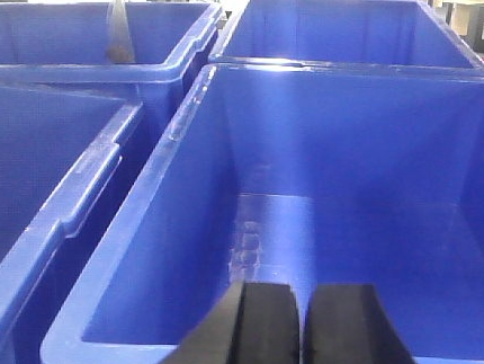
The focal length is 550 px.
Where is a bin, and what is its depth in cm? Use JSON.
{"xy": [280, 29], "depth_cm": 105.5}
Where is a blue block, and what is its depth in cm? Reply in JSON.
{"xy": [428, 189], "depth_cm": 69.9}
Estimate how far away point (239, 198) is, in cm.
69.3
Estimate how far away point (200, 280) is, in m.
0.533
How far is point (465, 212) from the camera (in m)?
0.677
